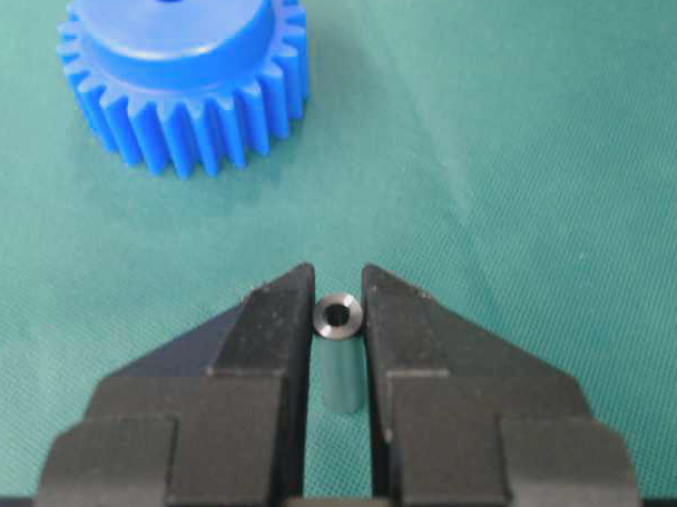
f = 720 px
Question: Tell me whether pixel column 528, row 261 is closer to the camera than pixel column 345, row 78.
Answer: Yes

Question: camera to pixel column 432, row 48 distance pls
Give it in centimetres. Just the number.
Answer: 26.6

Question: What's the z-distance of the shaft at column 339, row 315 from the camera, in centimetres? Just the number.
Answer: 14.9

